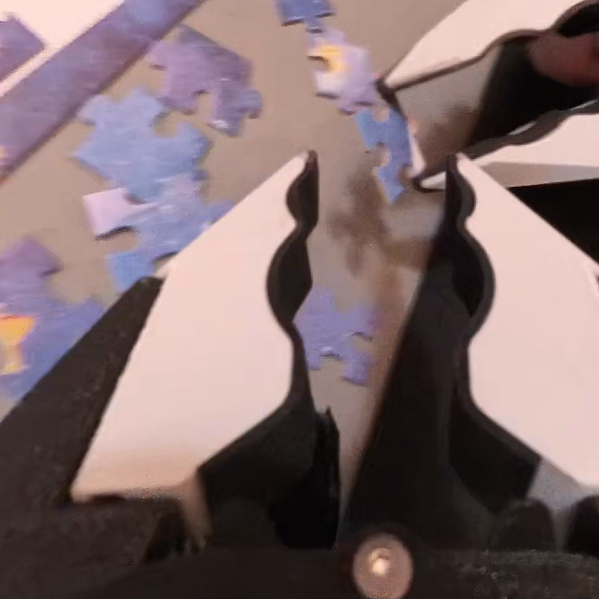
point-to-point distance the surface at (x=249, y=125)–the surface at (x=181, y=496) = 141 mm
point-to-point distance the surface at (x=299, y=56)–the surface at (x=235, y=87) = 37 mm
point-to-point distance the surface at (x=475, y=71)–the surface at (x=205, y=415) = 266 mm
